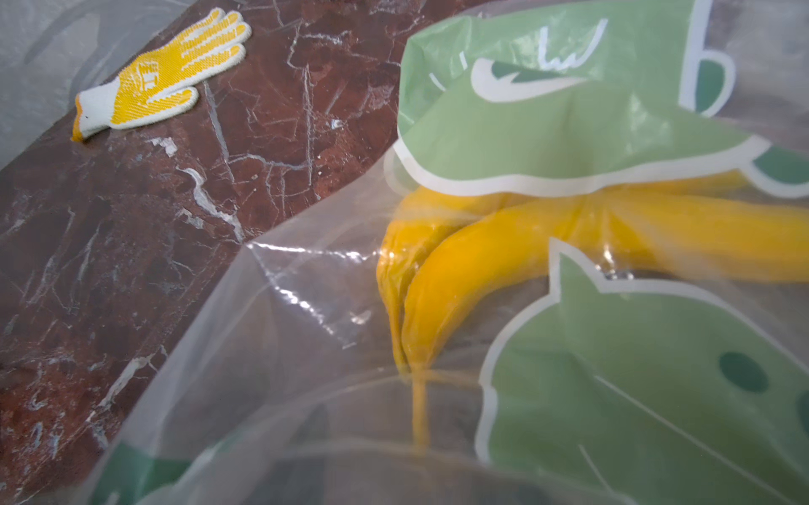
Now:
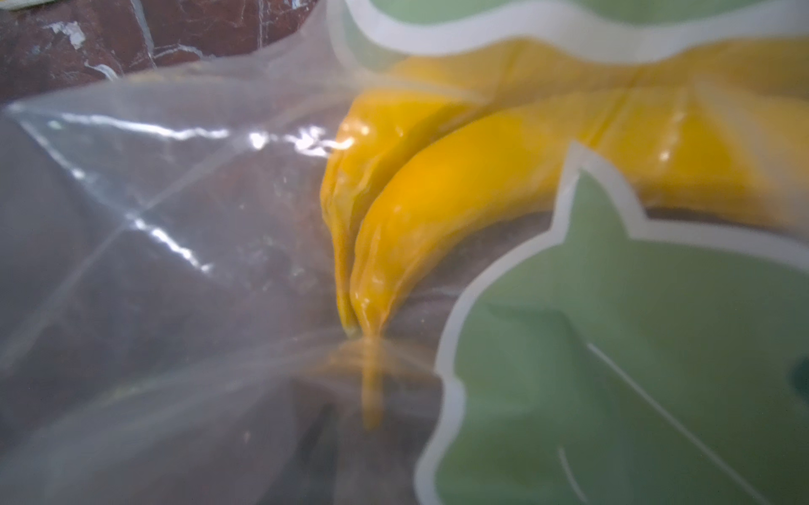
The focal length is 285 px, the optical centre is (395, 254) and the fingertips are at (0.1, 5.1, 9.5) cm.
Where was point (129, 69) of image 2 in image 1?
[210, 172]
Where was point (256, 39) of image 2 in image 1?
[305, 150]
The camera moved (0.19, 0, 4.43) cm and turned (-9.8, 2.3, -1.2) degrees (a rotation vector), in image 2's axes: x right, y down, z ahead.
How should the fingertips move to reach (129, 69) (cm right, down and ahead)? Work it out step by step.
In image 1: (210, 172)
Lens distortion: small
With the camera's turn undone = (210, 172) rotated by (9.8, -2.3, 1.2) degrees = (182, 108)
Shift in x = 182 - 129 = 53 px
Pixels from centre = 182 - 395 = -213 px
Depth = (focal length × move right - pixels from centre × move ahead) / shift = (285 × 0.19 - (-213) × 4.43) / 53 = (54.15 - (-943.59)) / 53 = 997.74 / 53 = 18.8 cm
Right of the camera ≈ -17.6 cm
Down from the camera ≈ -11.5 cm
From the fingertips = (right, down, depth) - fingertips = (-17.6, -11.5, 18.8) - (0.1, 5.1, 9.5) = (-17.7, -16.6, 9.3) cm
Would the fingertips close on that exact spot? no
